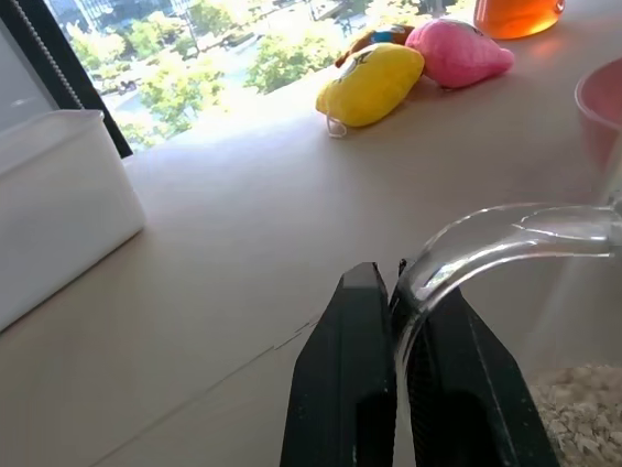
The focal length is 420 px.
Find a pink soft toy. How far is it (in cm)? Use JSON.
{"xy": [460, 52], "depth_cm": 36.2}
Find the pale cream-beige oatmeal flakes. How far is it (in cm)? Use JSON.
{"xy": [609, 426], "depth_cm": 12.4}
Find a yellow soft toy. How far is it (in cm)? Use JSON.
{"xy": [372, 82], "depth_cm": 35.9}
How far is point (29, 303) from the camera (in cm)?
26.8
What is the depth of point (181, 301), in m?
0.26
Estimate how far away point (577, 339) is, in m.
0.15
